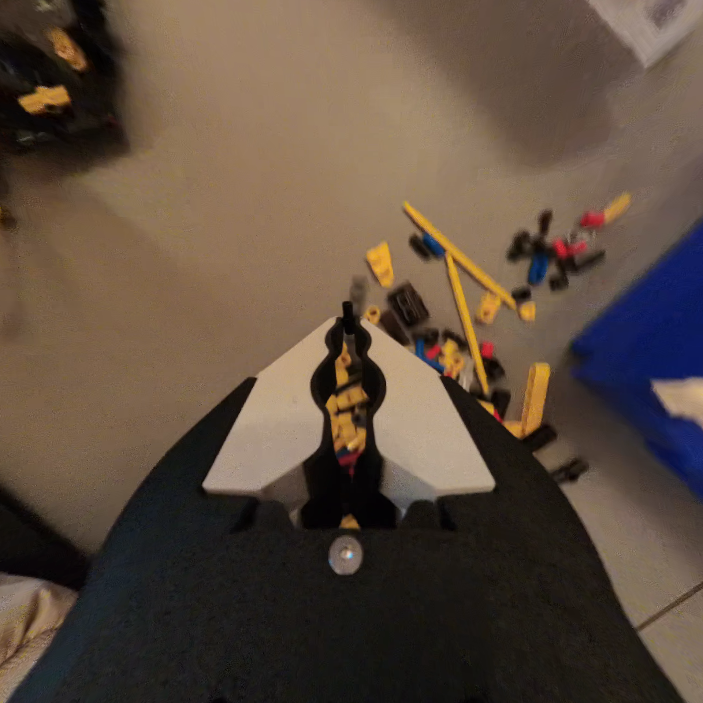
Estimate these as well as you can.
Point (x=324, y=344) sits 11.1 cm from the camera.
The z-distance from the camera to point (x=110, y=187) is 17.1 cm.
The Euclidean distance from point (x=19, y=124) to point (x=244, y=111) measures 11.3 cm.
